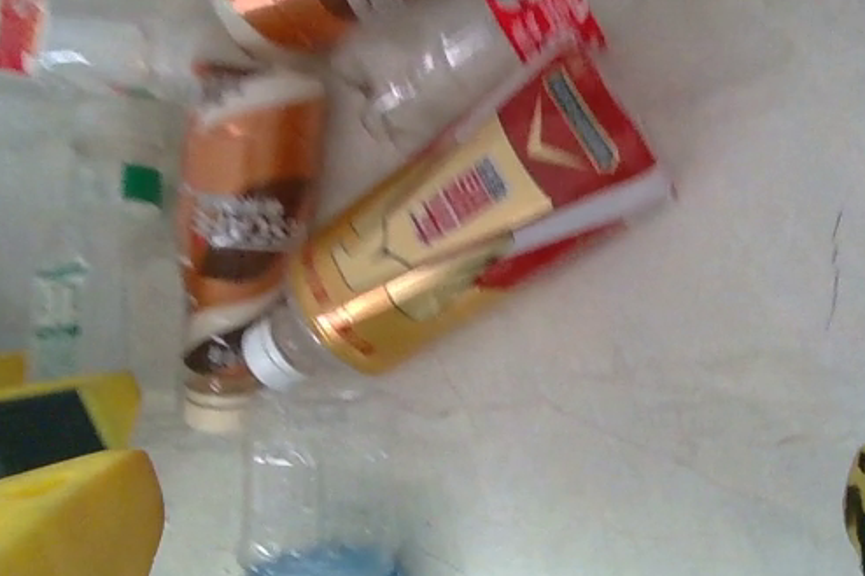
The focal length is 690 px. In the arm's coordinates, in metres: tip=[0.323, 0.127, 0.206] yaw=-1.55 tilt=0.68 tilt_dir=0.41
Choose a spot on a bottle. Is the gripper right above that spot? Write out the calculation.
Bottle: at (426, 56)
Where the gripper would land: (643, 386)
Offset right in the picture: about -0.068 m
Offset up in the picture: about 0.124 m
Picture right, in the arm's axes = (cos(yaw), sin(yaw)) = (cos(-1.55), sin(-1.55)) = (0.021, -1.000)
Picture up, in the arm's axes = (-sin(yaw), cos(yaw)) = (1.000, 0.021)
Move = offset right * picture right + offset up * picture up = -0.068 * (0.021, -1.000) + 0.124 * (1.000, 0.021) = (0.123, 0.071) m
Target = tip + move = (0.323, 0.127) + (0.123, 0.071) = (0.446, 0.198) m
Length of the move = sqrt(0.123^2 + 0.071^2) = 0.142 m
Lined up (within 0.02 m)? 0.142 >= 0.02, so no
